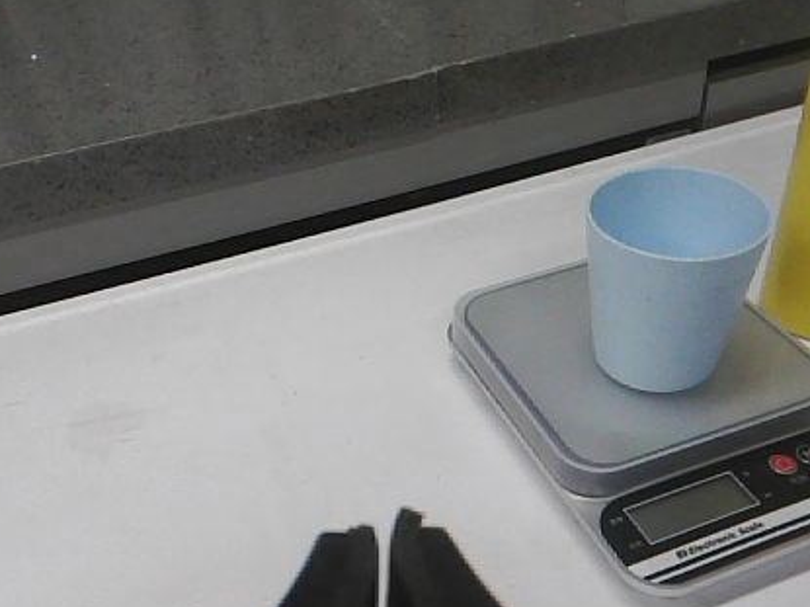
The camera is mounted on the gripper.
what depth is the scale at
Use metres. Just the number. 0.422
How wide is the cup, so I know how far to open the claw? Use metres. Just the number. 0.065
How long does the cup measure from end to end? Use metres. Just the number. 0.100
